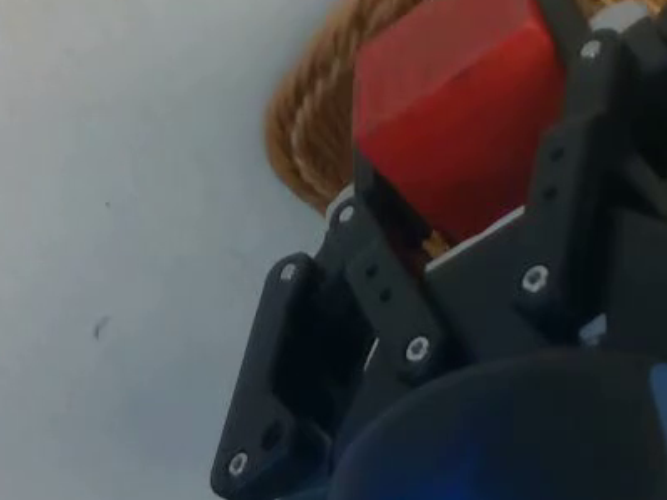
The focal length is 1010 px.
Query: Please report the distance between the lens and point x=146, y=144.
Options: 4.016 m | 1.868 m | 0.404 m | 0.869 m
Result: 0.404 m
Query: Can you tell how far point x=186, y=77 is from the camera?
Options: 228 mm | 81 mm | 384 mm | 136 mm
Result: 384 mm
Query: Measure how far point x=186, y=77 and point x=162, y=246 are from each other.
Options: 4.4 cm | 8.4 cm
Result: 8.4 cm
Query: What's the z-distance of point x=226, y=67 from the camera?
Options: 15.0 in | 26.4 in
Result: 15.0 in
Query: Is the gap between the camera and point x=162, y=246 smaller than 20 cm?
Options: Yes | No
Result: No
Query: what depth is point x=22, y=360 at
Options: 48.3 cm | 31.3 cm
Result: 48.3 cm
